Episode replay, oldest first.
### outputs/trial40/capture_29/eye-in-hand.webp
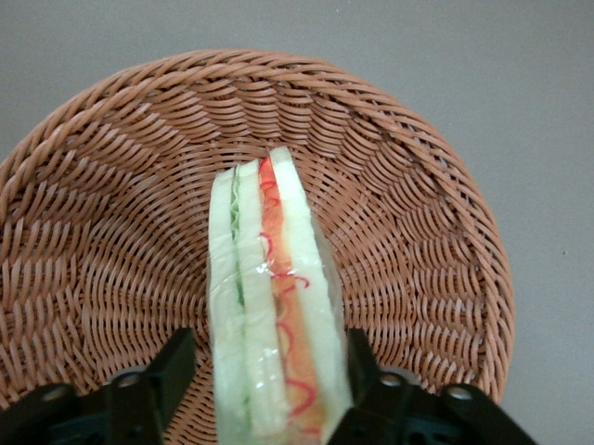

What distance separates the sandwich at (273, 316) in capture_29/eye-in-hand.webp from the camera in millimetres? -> About 135 mm.
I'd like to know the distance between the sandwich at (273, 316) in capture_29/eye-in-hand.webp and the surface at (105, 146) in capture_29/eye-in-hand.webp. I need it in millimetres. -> About 136 mm.
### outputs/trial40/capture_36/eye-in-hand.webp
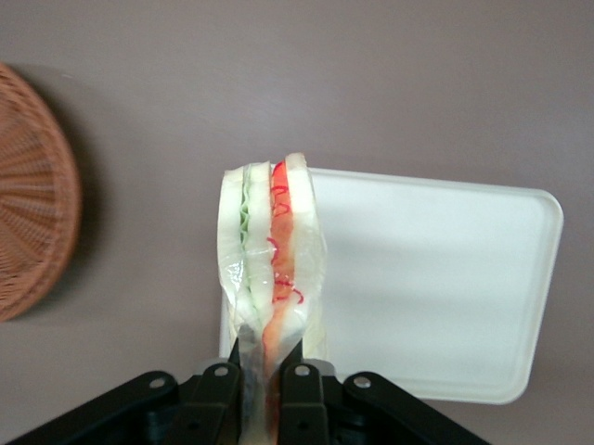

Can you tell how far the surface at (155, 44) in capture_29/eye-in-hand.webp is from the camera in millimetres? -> About 226 mm.
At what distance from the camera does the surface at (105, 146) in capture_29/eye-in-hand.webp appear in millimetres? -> About 194 mm.
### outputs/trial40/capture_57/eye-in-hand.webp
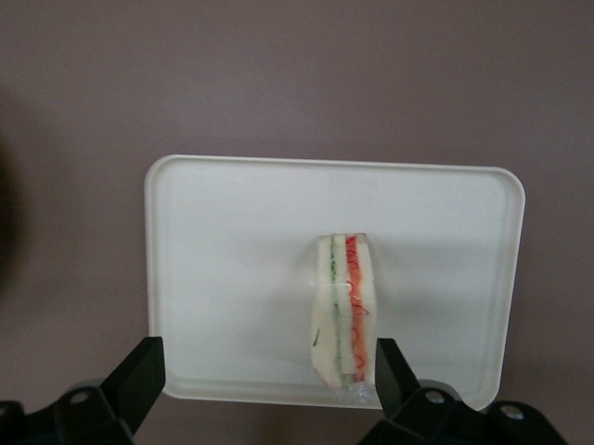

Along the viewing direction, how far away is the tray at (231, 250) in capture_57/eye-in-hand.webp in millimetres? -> About 379 mm.
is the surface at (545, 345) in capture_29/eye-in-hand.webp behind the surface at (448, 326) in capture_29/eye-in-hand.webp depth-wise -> Yes.
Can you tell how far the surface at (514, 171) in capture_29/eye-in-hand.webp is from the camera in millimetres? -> About 244 mm.
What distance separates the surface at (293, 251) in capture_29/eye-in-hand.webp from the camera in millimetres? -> About 146 mm.
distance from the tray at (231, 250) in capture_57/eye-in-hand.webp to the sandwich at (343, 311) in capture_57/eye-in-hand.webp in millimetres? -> About 134 mm.
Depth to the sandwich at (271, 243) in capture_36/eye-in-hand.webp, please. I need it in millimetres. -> About 157 mm.
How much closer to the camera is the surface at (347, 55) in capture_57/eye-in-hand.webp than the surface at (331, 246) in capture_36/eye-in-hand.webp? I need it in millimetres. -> 73 mm.
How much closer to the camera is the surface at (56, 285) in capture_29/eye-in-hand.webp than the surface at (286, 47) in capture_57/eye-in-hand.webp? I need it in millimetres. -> 131 mm.
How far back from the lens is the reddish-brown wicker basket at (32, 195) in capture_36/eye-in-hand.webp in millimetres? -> About 393 mm.
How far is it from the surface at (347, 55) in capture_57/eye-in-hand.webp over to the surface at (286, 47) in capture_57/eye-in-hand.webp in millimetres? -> About 60 mm.
